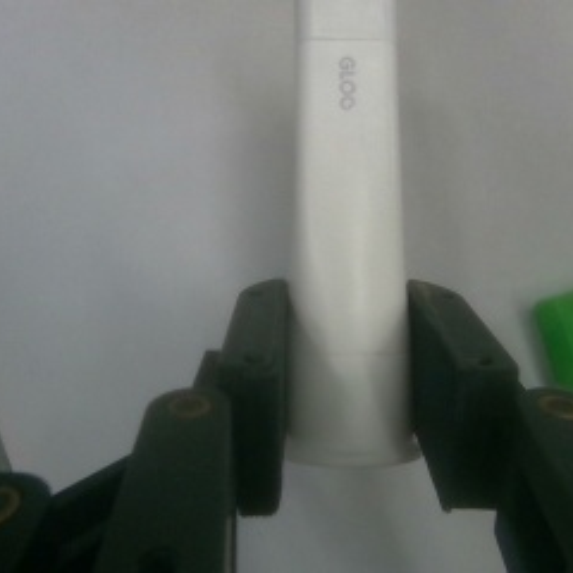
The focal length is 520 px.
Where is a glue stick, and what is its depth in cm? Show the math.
Pixel: (349, 216)
Edge pixels: (297, 232), (402, 232)
Size in the image = 402 − 297 = 105 px
Real size ≈ 1.6 cm
Distance = focal length × real size / size in the image = 520 × 1.6 / 105 = 7.9 cm
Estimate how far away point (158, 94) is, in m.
0.134
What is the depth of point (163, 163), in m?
0.132
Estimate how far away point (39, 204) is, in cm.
12.9
